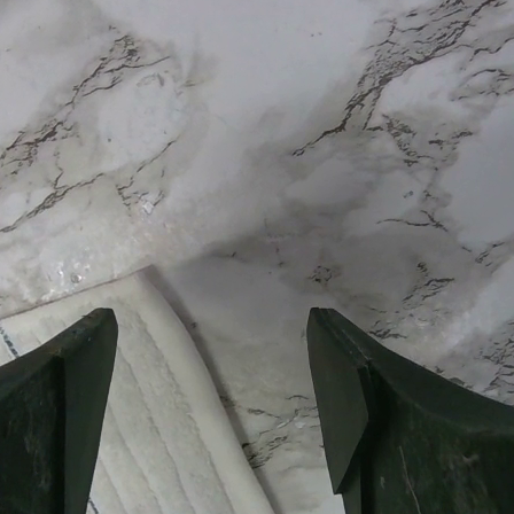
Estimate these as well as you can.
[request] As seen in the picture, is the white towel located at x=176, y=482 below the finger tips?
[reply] Yes
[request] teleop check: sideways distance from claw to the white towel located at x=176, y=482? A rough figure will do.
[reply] Left 17 millimeters
